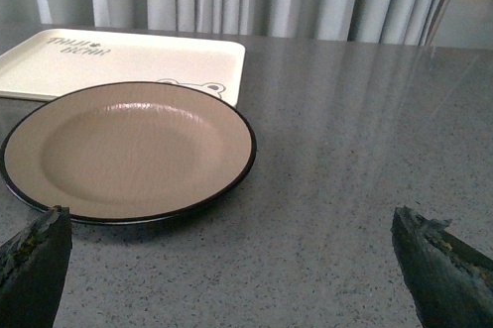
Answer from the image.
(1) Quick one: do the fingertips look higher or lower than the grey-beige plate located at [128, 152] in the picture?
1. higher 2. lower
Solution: 2
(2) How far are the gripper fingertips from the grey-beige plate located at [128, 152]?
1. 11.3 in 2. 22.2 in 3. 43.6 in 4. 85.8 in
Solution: 1
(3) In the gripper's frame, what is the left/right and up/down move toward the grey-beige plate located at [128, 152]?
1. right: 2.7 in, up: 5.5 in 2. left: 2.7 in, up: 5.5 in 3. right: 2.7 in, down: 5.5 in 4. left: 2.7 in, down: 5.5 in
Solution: 4
